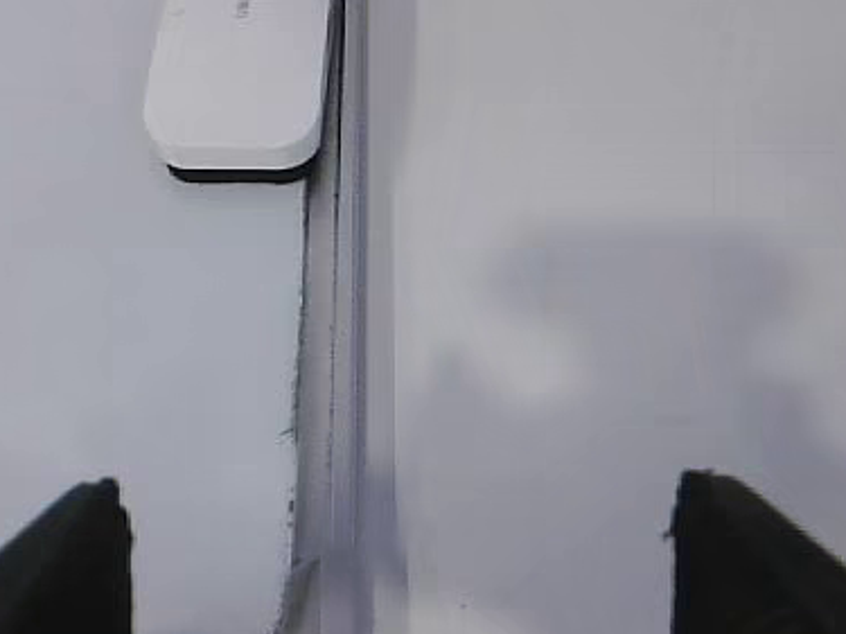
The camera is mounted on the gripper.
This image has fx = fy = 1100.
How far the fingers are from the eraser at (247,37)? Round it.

31 centimeters

